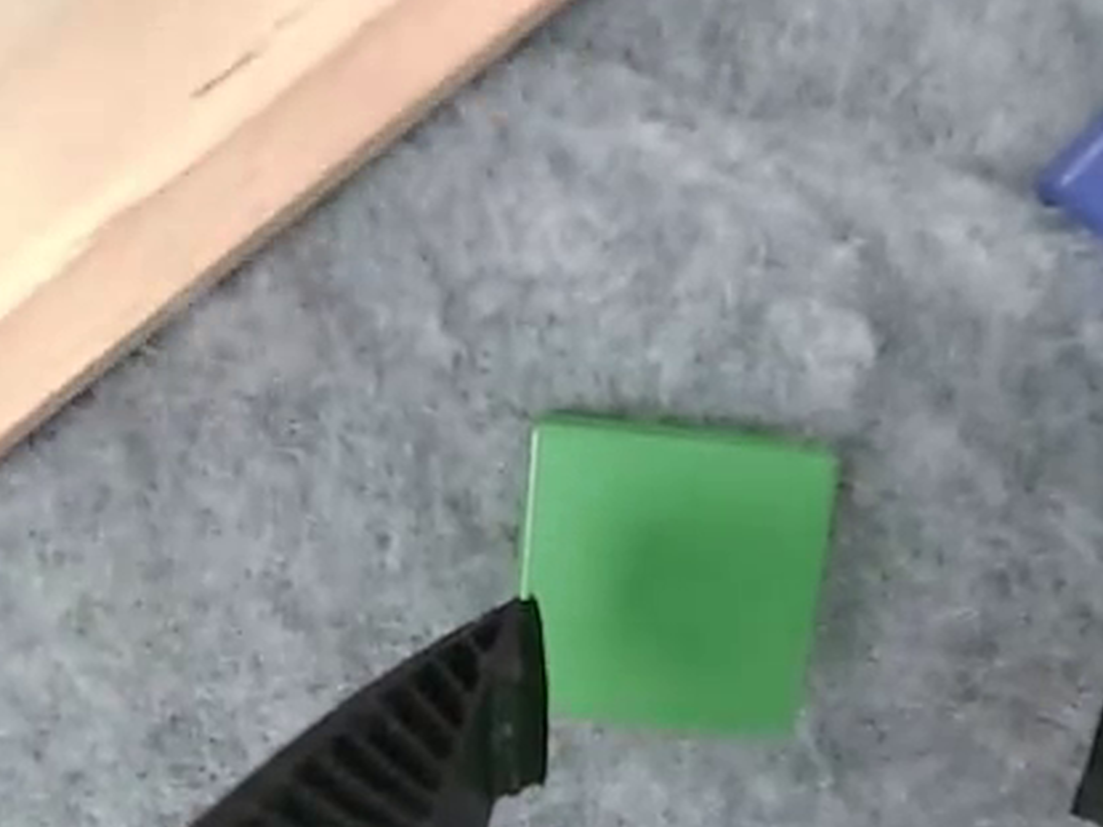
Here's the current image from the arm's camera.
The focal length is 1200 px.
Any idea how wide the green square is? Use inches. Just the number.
1.4
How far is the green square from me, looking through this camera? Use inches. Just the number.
5.6
